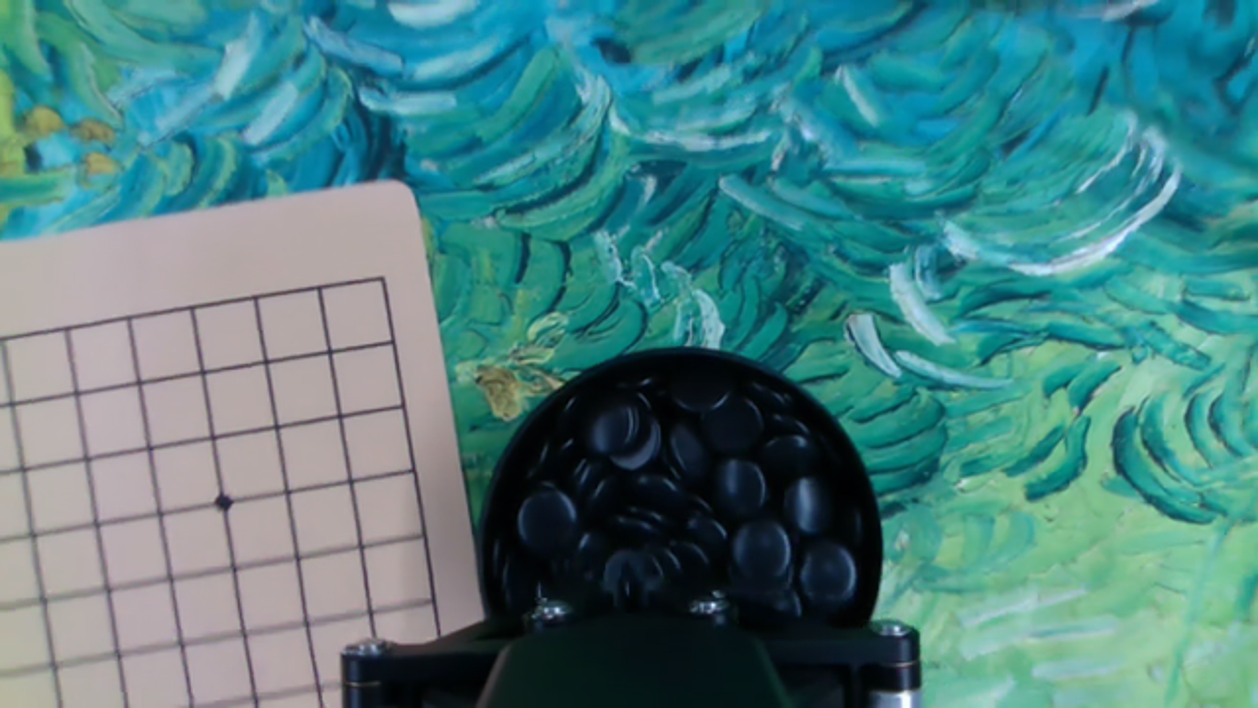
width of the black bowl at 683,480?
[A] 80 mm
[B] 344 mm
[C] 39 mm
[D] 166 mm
A
